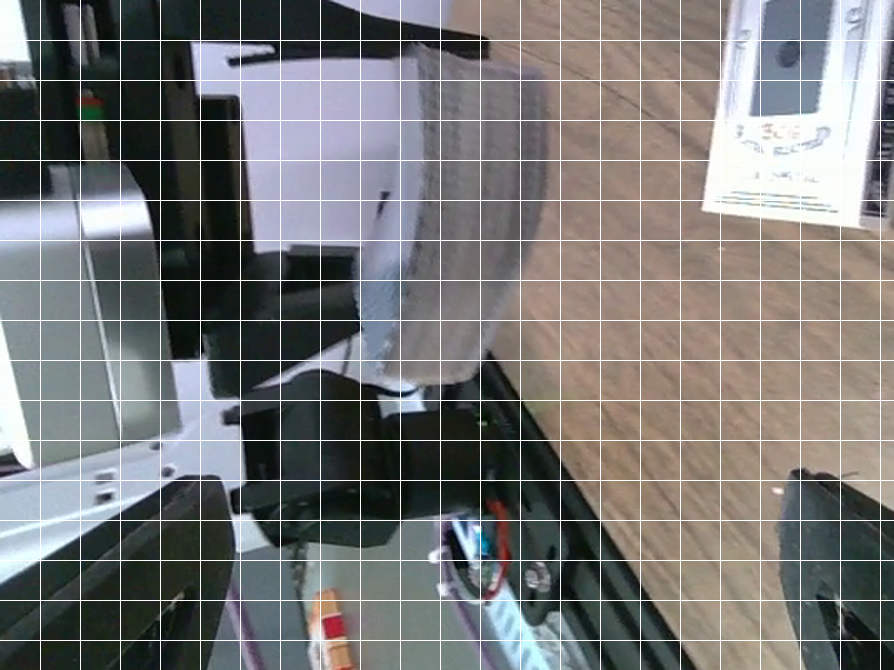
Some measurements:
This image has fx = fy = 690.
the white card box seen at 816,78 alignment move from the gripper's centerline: 0.100 m right; 0.032 m up
